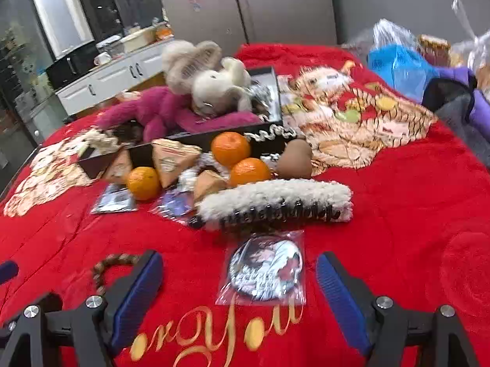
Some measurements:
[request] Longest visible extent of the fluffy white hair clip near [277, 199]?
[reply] 12.1 centimeters
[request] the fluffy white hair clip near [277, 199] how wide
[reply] 3.2 centimeters
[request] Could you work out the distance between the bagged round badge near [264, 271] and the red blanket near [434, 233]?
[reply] 14.8 centimeters
